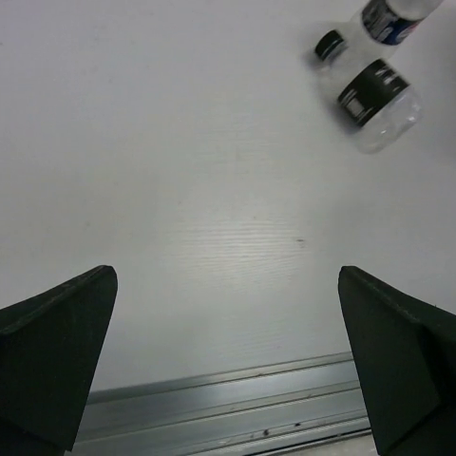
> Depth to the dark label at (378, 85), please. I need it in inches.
14.4 in.
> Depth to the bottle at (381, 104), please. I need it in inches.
14.5 in.
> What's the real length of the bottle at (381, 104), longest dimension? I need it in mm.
134 mm.
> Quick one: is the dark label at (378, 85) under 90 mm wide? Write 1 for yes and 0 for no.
1
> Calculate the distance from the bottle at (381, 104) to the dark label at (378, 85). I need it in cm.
1.9 cm.
